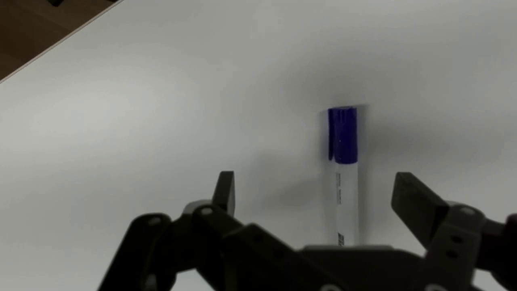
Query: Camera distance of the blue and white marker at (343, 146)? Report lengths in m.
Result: 0.203m
